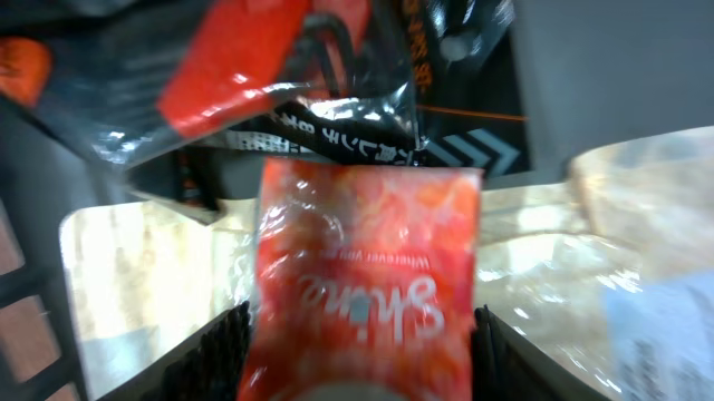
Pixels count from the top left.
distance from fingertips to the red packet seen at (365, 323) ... 1.9 centimetres
